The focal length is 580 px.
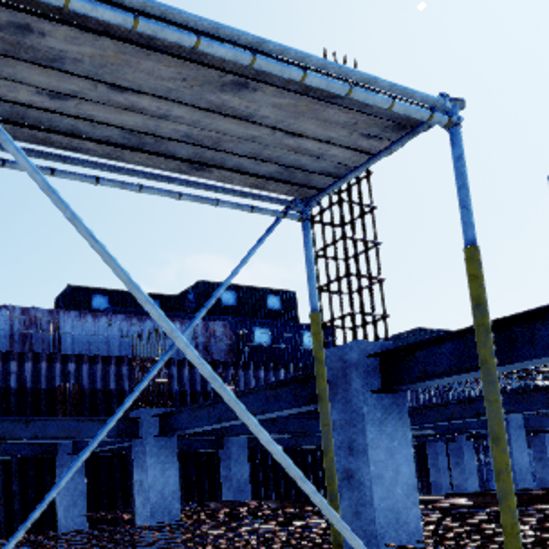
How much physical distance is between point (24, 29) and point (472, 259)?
9.84 feet

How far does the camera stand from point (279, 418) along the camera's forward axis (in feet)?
38.1

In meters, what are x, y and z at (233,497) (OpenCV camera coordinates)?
(-1.10, 6.34, 15.62)

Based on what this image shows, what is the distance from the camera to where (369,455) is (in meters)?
5.59

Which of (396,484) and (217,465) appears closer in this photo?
(396,484)

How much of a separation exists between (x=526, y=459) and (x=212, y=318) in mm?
14089

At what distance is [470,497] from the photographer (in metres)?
12.4

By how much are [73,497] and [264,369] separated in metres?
11.9

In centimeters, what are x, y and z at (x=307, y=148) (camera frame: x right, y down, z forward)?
(20, -88, 479)

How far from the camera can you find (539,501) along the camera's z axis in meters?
10.4

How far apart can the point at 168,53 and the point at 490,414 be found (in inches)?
114

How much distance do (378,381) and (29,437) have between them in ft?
18.8

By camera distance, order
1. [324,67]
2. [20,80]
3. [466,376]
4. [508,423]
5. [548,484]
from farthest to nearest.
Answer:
[548,484]
[508,423]
[466,376]
[324,67]
[20,80]

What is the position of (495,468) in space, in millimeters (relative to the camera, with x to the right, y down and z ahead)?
(1336, 1230, 3743)

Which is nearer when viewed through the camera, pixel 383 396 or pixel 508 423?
pixel 383 396

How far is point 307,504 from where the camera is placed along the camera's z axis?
39.7 feet

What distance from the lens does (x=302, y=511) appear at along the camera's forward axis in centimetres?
1019

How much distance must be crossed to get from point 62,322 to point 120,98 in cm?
1930

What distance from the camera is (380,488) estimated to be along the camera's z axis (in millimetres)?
5546

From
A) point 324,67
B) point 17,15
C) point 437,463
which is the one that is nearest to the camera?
point 17,15

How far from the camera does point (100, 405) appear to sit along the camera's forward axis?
18811mm

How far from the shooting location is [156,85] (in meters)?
3.81

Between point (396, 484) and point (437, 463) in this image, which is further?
point (437, 463)
